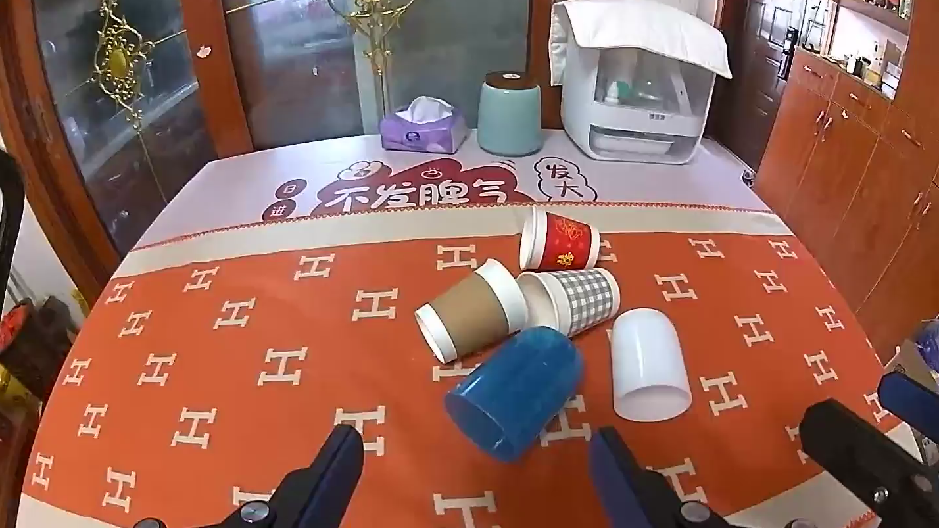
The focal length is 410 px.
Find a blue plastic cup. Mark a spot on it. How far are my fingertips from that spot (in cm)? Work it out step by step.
Where the fingertips would meet: pixel (477, 427), depth: about 13.1 cm
Blue plastic cup: pixel (504, 404), depth: about 28.9 cm
Forward = object depth - fingertip depth = 28.9 - 13.1 = 15.8 cm
Right of the fingertips: about 1.9 cm
Down from the fingertips: about 2.6 cm
Total distance = sqrt(forward^2 + right^2 + down^2) = sqrt(15.8^2 + 1.9^2 + 2.6^2) = 16.1 cm
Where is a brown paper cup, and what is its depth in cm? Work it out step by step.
Location: (482, 309)
Opposite edges: (455, 285), (490, 343)
Size in pixels = sqrt((490 - 455)^2 + (343 - 285)^2) = 68 px
Physical size: about 6.1 cm
Distance from the camera = focal length * physical size / size in pixels = 410 * 6.1 / 68 = 36.8 cm
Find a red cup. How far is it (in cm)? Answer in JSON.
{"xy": [555, 240], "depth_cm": 42.4}
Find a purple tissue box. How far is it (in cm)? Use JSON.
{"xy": [434, 137], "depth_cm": 66.3}
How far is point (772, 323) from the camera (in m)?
0.42
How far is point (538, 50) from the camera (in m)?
0.68
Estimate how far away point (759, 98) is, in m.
2.32
